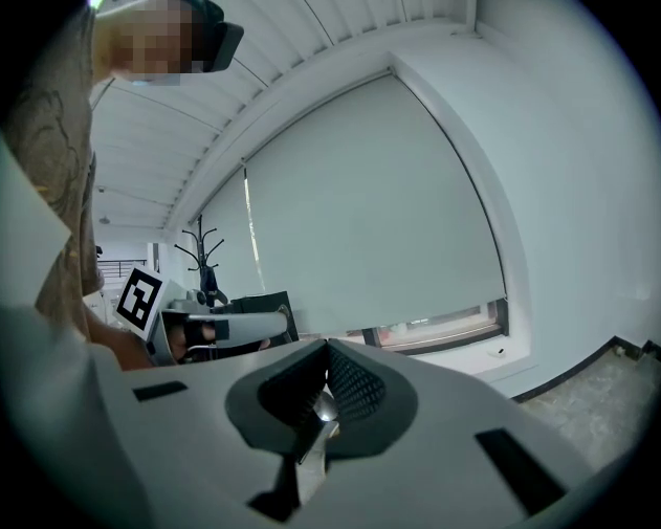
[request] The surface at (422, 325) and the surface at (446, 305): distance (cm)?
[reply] Straight line: 36.9cm.
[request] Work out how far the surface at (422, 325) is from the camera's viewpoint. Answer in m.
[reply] Its depth is about 1.053m.
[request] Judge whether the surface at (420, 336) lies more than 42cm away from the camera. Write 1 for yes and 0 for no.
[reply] 1
